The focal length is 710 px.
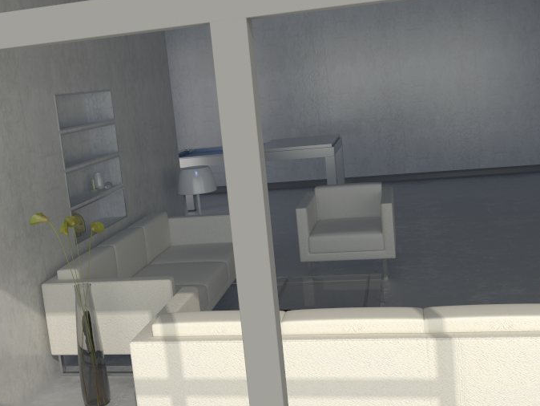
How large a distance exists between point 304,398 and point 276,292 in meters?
2.03

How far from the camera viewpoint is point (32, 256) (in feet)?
13.3

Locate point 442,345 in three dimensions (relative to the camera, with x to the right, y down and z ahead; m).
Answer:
(0.66, 0.54, 2.78)

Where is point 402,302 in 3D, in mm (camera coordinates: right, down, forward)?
(921, 695, 5038)

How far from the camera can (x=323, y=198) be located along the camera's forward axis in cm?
621

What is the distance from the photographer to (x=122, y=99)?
555 cm

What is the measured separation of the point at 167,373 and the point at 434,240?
4197 mm

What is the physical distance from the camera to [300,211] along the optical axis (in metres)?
5.67

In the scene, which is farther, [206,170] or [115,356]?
[206,170]

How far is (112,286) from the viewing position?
401 cm

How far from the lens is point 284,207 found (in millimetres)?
9053

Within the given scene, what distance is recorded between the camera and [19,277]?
392 centimetres

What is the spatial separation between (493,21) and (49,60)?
272 inches

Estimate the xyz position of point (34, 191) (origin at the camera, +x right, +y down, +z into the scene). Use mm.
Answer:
(-1394, -68, 4122)

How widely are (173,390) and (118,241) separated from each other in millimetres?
1939

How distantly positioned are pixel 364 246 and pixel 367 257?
0.10 meters

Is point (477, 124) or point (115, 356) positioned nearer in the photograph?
point (115, 356)

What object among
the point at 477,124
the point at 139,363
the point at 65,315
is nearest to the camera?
the point at 139,363

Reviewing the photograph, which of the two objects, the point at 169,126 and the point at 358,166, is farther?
the point at 358,166

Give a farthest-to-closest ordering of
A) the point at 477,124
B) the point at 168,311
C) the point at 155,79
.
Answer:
the point at 477,124 → the point at 155,79 → the point at 168,311

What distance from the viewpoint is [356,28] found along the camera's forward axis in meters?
9.87

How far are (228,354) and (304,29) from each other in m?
7.71

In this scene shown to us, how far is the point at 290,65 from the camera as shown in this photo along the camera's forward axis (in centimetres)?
1012
